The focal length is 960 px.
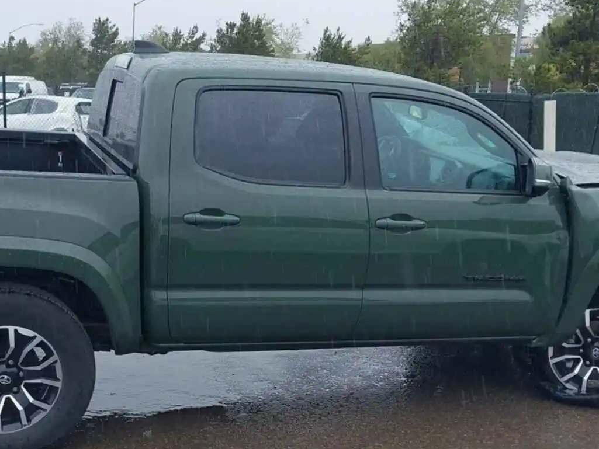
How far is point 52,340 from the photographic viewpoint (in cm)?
454

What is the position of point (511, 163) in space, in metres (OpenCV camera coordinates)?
(1.15, -0.33, 5.42)

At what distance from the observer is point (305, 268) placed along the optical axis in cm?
495

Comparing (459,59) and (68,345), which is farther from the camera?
(459,59)

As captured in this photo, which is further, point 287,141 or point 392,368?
point 392,368

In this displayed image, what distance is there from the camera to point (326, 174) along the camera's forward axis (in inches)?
199

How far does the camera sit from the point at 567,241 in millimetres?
5473

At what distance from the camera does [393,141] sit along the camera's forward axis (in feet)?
17.2

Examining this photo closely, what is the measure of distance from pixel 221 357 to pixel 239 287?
1.88 meters

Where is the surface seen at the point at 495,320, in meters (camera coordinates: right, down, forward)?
(1.07, 0.53, 5.39)

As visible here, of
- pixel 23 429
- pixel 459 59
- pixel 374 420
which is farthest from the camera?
pixel 459 59

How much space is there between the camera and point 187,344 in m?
4.86

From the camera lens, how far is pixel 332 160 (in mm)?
5089

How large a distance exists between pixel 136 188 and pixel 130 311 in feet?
1.98

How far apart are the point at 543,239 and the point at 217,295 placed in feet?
6.06

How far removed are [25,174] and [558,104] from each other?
19342mm

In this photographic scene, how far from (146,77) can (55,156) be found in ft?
4.97

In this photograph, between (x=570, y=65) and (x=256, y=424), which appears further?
(x=570, y=65)

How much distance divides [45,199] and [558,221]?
279 centimetres

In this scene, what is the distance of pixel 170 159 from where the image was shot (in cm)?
474

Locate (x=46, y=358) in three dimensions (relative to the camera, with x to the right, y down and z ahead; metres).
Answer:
(-1.23, 0.65, 4.57)

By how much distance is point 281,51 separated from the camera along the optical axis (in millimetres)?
65962

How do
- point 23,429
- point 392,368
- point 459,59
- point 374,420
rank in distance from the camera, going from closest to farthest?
point 23,429, point 374,420, point 392,368, point 459,59
